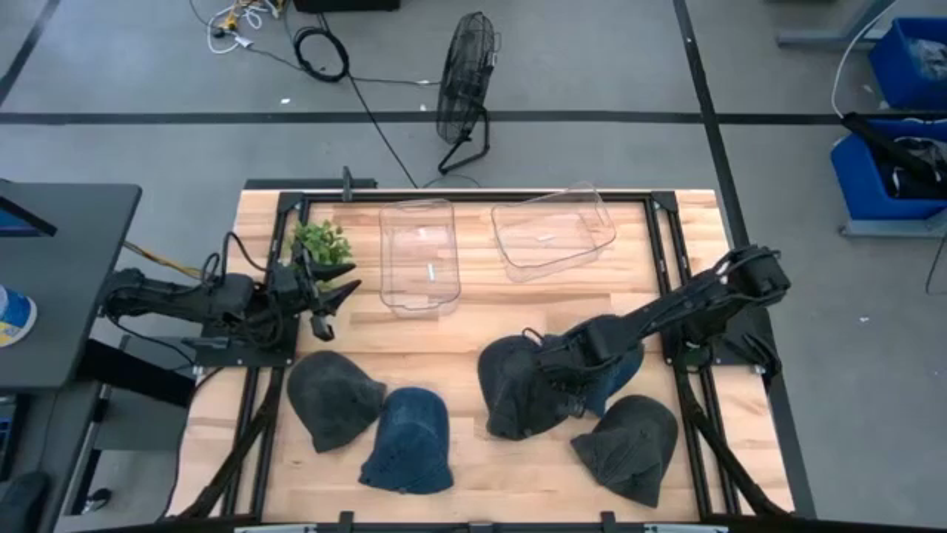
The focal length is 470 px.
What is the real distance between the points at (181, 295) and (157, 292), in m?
0.04
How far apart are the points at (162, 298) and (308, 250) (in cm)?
26.0
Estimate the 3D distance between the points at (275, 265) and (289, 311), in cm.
9.0
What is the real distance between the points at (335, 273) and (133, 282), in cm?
35.7
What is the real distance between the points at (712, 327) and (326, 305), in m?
0.70
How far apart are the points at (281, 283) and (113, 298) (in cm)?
35.7
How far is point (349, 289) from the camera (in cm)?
82.3
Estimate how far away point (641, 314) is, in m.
0.72
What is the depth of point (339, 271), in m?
0.84
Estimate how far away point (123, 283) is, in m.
0.83
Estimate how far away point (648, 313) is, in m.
0.71
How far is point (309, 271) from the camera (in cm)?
83.4
